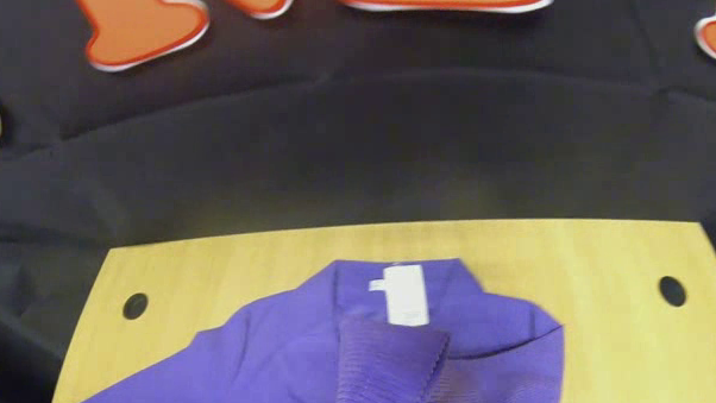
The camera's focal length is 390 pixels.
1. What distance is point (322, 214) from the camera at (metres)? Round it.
0.56 m
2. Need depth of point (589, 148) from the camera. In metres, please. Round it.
0.38 m
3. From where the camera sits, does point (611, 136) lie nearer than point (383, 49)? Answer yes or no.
No
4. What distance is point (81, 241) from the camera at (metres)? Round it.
0.55 m
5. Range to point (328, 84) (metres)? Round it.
0.32 m
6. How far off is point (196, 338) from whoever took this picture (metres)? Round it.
0.47 m
